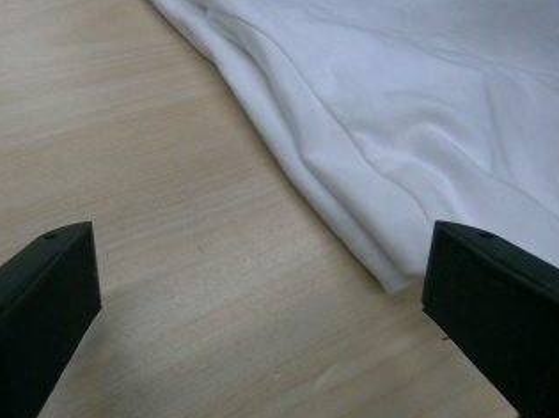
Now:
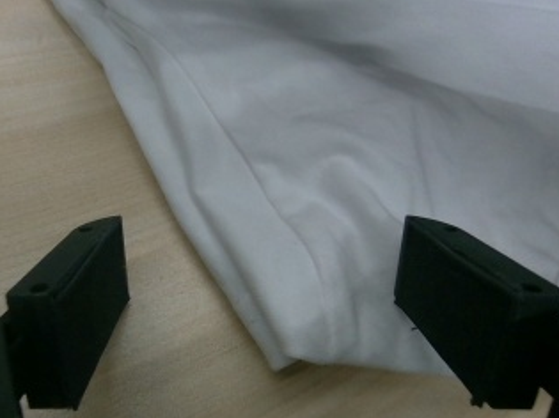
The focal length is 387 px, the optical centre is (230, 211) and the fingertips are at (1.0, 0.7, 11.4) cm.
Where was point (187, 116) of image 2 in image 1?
[293, 94]
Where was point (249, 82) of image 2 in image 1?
[337, 67]
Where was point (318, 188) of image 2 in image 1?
[411, 150]
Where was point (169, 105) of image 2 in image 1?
[276, 85]
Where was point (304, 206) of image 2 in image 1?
[400, 165]
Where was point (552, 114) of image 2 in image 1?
out of view
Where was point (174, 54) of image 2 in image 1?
[277, 42]
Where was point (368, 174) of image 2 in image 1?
[453, 137]
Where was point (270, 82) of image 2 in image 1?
[360, 64]
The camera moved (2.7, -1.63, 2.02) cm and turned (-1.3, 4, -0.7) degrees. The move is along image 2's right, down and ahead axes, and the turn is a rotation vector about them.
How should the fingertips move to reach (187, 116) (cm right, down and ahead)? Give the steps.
Same point in image 1: (293, 94)
Lens distortion: small
With the camera's turn undone = (293, 94) rotated by (1.3, -4, 0.7) degrees = (267, 86)
Parallax in x = 267 - 187 = 80 px
Pixels from centre = 267 - 230 = 37 px
Depth = (focal length × move right - pixels from centre × move ahead) / parallax = (387 × 2.7 - 37 × 2.02) / 80 = (1044.9 - 74.74) / 80 = 970.16 / 80 = 12.1 cm
Right of the camera = (x - centre x) × depth / focal length = (187 - 230) × 12.1 / 387 = -1.3 cm
Down from the camera = (y - centre y) × depth / focal length = (116 - 211) × 12.1 / 387 = -3.0 cm
Offset = (right, down, depth) - fingertips = (-1.3, -3.0, 12.1) - (1.0, 0.7, 11.4) = (-2.3, -3.7, 0.7) cm
Is that point where the fingertips would close? no
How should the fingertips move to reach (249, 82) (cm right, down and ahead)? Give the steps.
Same point in image 1: (337, 67)
Lens distortion: small
With the camera's turn undone = (337, 67) rotated by (1.3, -4, 0.7) degrees = (311, 61)
Parallax in x = 311 - 249 = 62 px
Pixels from centre = 311 - 230 = 81 px
Depth = (focal length × move right - pixels from centre × move ahead) / parallax = (387 × 2.7 - 81 × 2.02) / 62 = (1044.9 - 163.62) / 62 = 881.28 / 62 = 14.2 cm
Right of the camera = (x - centre x) × depth / focal length = (249 - 230) × 14.2 / 387 = 0.7 cm
Down from the camera = (y - centre y) × depth / focal length = (82 - 211) × 14.2 / 387 = -4.7 cm
Offset = (right, down, depth) - fingertips = (0.7, -4.7, 14.2) - (1.0, 0.7, 11.4) = (-0.3, -5.4, 2.8) cm
Is that point where the fingertips would close? no
